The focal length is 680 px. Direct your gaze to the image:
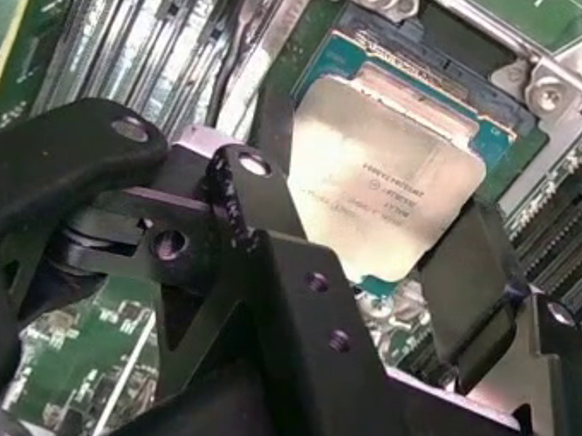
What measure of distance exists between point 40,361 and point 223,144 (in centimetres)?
12.9

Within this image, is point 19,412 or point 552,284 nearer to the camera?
point 552,284

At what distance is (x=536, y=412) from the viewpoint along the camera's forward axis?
0.09 m

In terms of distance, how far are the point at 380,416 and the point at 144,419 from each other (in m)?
0.02

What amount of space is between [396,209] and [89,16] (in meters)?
0.08

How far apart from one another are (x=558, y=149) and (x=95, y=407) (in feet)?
0.53

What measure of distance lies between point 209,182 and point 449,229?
2.55 inches

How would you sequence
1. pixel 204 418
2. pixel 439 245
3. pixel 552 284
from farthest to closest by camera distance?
pixel 552 284 → pixel 439 245 → pixel 204 418

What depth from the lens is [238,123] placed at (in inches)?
6.42

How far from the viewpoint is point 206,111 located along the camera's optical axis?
16.2 cm

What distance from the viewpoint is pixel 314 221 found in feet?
0.50

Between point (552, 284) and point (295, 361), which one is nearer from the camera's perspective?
point (295, 361)

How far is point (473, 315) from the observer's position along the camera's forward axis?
5.18 inches

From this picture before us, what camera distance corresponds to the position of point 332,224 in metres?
0.15

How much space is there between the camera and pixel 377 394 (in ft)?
0.24

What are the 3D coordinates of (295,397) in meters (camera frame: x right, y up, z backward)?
(0.001, -0.019, -0.071)

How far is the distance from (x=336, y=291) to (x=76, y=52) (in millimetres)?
99

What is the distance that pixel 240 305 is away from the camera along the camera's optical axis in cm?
9.2

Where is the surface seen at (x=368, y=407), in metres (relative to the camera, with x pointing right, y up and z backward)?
(0.008, -0.020, -0.072)

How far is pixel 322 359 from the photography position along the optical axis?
75 mm

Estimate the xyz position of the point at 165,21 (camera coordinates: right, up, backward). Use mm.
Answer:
(-28, 44, -151)

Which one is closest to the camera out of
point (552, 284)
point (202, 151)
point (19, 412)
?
point (202, 151)

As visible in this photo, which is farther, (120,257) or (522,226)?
(522,226)
